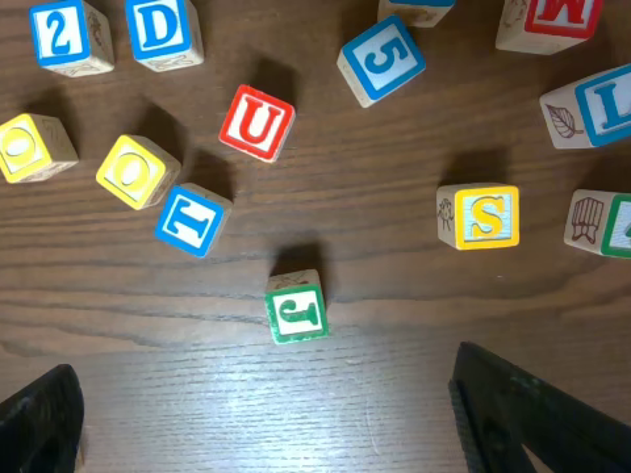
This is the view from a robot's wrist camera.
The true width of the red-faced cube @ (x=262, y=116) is 0.031 m.
